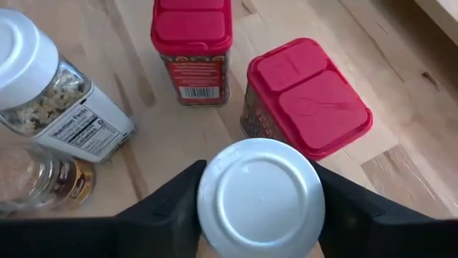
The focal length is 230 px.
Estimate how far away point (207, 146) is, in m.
0.19
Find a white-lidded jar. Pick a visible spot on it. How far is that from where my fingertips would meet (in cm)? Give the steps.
Where the fingertips would meet: pixel (256, 170), depth: about 10.9 cm
White-lidded jar: pixel (58, 110), depth: about 11.5 cm
Ahead = object depth - fingertip depth = 11.5 - 10.9 = 0.6 cm
Right of the fingertips: about -9.8 cm
Down from the fingertips: about -2.8 cm
Straight-line distance = sqrt(ahead^2 + right^2 + down^2) = sqrt(0.6^2 + (-9.8)^2 + (-2.8)^2) = 10.2 cm
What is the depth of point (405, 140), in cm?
20.2
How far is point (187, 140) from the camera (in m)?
0.19
